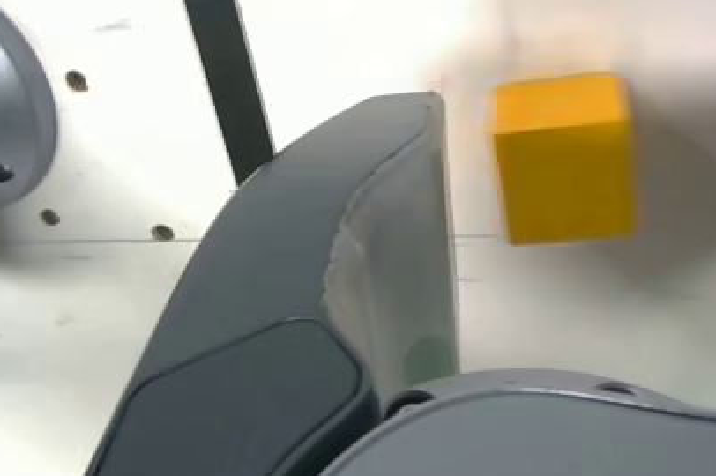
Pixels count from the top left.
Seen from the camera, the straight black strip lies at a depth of 24 cm.
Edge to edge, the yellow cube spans 4 cm.
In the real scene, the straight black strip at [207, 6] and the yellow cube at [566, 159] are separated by 13 cm, point to point.
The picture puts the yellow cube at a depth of 20 cm.
